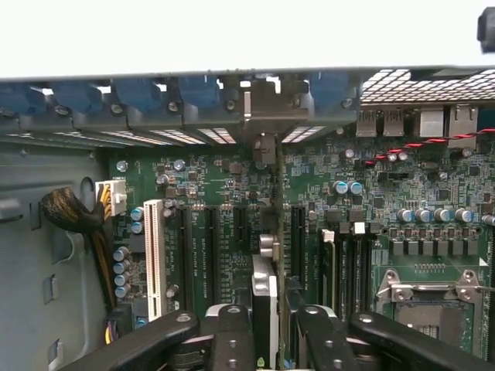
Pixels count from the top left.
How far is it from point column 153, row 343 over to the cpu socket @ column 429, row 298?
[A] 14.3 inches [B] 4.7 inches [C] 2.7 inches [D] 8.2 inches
[D] 8.2 inches
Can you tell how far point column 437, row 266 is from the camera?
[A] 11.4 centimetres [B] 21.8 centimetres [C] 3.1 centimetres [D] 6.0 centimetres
[B] 21.8 centimetres
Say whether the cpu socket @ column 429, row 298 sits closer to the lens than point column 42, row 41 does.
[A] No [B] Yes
[A] No
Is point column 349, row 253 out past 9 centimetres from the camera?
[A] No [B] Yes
[B] Yes
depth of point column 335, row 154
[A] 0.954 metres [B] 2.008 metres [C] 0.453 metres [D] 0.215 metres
[D] 0.215 metres
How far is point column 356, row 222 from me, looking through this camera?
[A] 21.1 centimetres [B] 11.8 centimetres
[A] 21.1 centimetres
